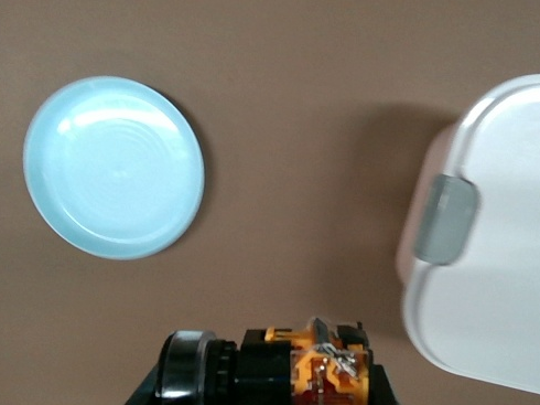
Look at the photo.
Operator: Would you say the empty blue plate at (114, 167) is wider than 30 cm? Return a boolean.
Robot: false
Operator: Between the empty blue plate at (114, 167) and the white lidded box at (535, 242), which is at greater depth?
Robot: empty blue plate
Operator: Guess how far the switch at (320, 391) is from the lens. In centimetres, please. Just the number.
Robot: 13.1
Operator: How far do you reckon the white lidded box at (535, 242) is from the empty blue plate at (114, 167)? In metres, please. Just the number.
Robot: 0.399
